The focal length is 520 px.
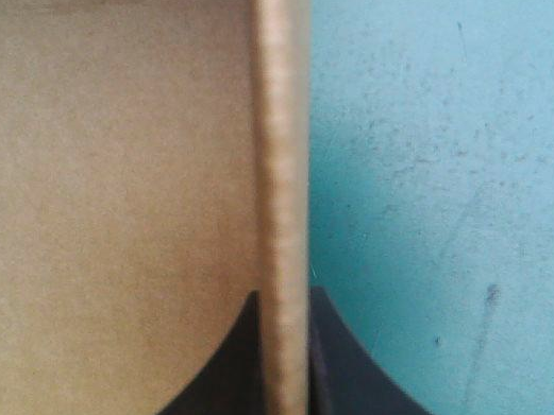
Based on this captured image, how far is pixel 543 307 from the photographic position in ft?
0.906

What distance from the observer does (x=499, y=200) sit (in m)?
0.281

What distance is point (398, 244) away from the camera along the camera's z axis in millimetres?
292

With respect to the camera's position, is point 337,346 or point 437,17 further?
point 437,17

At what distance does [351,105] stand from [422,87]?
0.040 m

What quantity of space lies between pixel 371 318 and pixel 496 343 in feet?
0.213

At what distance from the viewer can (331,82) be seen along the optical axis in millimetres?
300

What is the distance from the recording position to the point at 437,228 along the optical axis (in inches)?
11.32

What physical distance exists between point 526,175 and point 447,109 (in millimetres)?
54

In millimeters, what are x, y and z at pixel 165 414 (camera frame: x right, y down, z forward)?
(-15, 28, 72)

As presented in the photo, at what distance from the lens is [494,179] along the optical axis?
0.281 metres

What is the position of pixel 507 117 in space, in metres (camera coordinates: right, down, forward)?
(0.123, -0.048, 0.280)

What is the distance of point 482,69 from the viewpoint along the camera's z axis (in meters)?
0.283

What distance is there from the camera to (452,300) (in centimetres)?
28.5

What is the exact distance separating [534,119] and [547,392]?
142mm

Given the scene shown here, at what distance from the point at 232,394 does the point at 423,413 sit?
0.027 m

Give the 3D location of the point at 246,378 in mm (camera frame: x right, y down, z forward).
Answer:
(-5, 27, 83)

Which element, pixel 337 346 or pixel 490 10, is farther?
pixel 490 10

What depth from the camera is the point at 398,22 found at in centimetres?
29.3
